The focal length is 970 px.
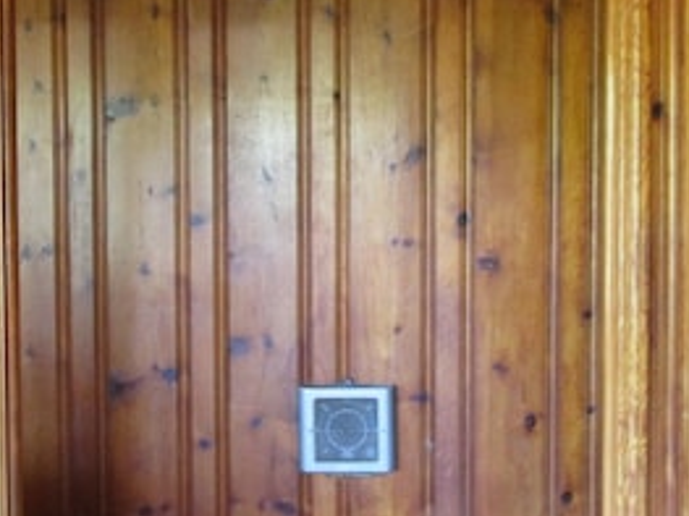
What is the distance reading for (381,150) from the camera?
324 cm

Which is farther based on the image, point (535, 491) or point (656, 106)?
point (535, 491)

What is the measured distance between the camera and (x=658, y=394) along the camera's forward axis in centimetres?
223

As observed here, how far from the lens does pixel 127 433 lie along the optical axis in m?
3.35

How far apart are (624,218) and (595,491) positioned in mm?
1433

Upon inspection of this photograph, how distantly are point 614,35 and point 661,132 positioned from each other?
0.24m

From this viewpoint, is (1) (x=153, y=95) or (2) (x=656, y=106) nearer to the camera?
(2) (x=656, y=106)

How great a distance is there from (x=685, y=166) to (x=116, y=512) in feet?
7.29

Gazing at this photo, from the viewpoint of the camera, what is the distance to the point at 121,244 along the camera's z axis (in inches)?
130

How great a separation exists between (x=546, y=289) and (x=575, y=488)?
67 centimetres

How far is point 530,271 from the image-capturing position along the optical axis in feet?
10.7

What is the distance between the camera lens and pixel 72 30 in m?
3.22

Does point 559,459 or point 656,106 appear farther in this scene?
point 559,459

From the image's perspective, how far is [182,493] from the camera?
336 centimetres

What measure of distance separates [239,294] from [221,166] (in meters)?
0.44

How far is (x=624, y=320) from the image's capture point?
222 cm

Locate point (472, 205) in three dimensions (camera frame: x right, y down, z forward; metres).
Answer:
(0.43, -0.18, 3.25)

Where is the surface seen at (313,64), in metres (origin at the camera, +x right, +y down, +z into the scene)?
(-0.11, -0.65, 3.21)

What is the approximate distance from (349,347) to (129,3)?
137 centimetres

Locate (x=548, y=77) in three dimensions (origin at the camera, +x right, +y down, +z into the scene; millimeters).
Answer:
(676, -603, 3211)

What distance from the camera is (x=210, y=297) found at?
3305 millimetres
